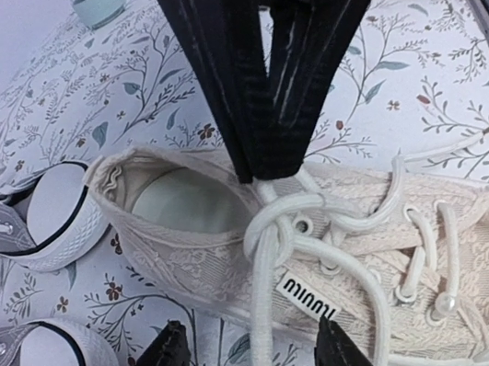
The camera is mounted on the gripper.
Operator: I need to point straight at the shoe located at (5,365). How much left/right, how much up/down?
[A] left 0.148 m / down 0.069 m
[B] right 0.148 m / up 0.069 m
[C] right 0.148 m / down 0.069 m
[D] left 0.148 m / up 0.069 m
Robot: [A]
